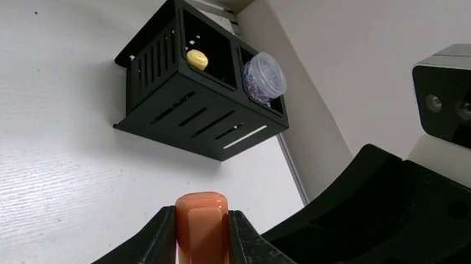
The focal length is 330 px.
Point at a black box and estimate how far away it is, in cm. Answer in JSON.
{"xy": [190, 109], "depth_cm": 37.8}
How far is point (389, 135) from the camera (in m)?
0.606
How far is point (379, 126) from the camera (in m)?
0.612
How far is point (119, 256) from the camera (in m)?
0.090
